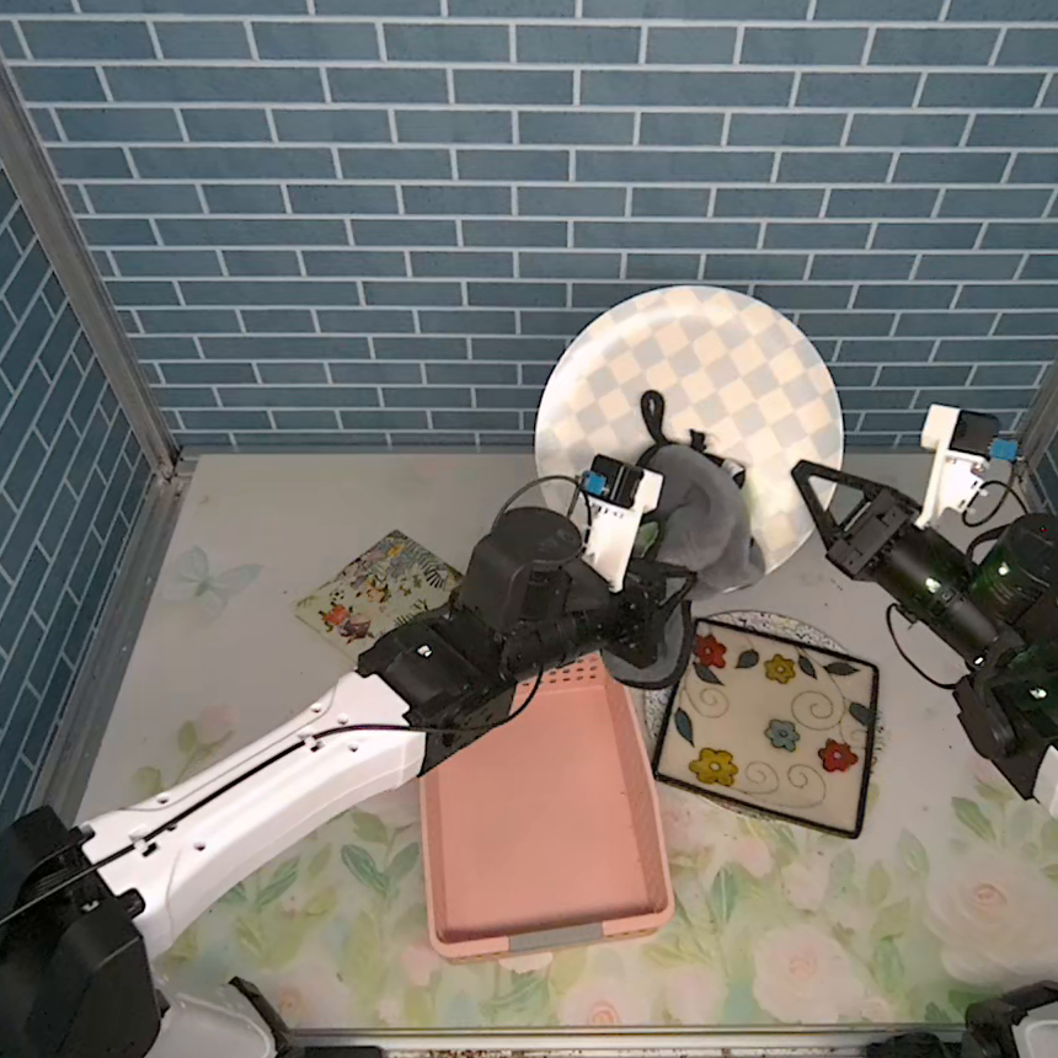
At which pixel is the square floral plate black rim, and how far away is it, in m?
(784, 728), 0.956 m
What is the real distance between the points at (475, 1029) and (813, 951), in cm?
31.3
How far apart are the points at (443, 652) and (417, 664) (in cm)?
2.1
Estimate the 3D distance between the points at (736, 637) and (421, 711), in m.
0.57
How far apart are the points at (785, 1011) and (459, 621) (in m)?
0.50
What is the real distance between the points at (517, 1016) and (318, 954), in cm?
19.0
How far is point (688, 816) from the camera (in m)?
0.91
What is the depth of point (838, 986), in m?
0.82
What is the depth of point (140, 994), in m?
0.42
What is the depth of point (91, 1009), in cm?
40.0
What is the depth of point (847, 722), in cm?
96.0
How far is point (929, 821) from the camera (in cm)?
91.4
